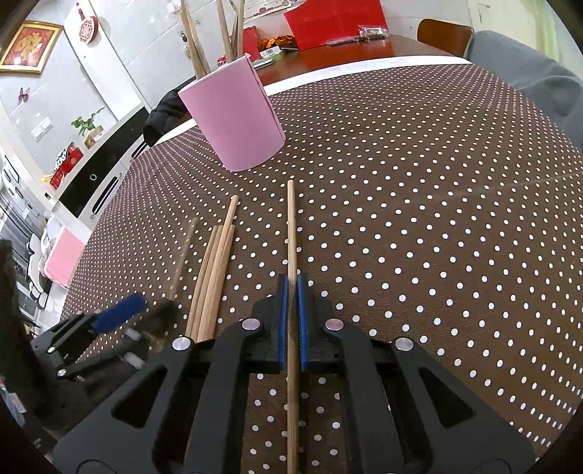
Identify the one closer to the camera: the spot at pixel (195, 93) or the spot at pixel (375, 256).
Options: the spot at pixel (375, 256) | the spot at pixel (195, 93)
the spot at pixel (375, 256)
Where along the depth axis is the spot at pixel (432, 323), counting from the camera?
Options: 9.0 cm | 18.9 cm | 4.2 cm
9.0 cm
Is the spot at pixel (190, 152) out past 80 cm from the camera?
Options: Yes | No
No
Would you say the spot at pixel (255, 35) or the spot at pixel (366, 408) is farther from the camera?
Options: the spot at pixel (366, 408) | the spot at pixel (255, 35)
the spot at pixel (255, 35)
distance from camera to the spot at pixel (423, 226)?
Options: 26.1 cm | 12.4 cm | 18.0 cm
12.4 cm
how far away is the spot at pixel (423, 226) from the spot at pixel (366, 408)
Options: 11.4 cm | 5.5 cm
11.4 cm
